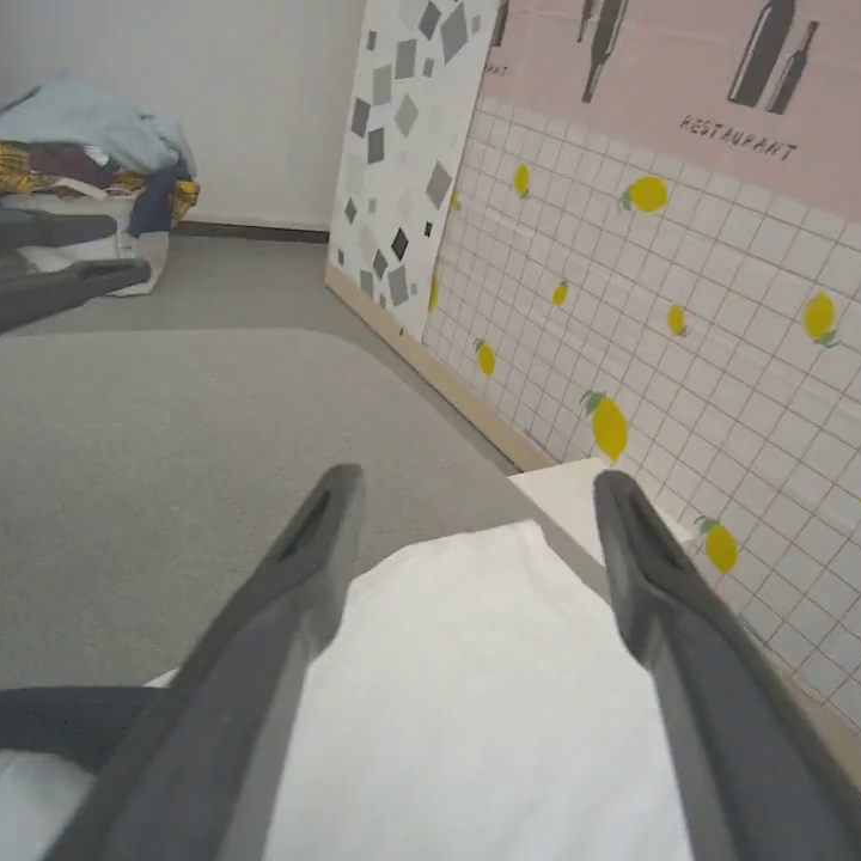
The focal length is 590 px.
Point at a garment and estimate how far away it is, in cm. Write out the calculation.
Location: (60, 111)
Edge pixels: (3, 108), (185, 141)
Span in pixels = √((185 − 3)² + (141 − 108)²) = 185 px
Real span ≈ 46.4 cm
Depth = focal length × real span ÷ span in pixels = 590 × 46.4 ÷ 185 = 148.0 cm
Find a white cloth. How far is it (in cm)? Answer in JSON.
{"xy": [481, 749], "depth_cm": 27.5}
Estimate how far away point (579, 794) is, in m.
0.269
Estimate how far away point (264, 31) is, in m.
1.772
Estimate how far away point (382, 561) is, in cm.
36.1
